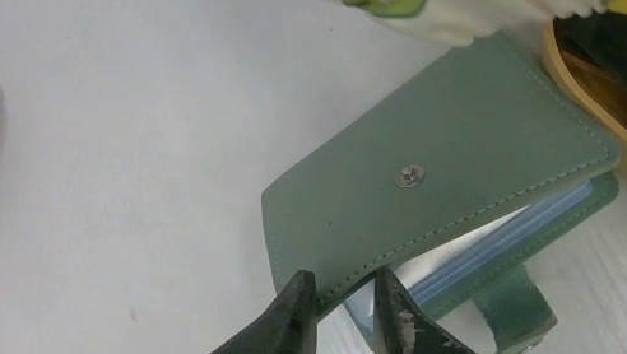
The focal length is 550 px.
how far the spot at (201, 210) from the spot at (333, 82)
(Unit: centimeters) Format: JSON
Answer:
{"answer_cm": 7.6}
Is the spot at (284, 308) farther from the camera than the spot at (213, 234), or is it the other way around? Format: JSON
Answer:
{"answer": "spot at (213, 234)"}
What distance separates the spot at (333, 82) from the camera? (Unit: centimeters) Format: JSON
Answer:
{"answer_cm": 22.3}
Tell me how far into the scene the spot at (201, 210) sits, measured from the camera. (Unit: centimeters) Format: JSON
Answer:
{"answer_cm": 23.4}
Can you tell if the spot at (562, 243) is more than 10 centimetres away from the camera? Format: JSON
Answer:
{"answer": true}
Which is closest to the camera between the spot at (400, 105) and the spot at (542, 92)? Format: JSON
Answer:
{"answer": "spot at (542, 92)"}
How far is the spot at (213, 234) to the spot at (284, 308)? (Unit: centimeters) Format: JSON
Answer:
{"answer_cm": 12.3}
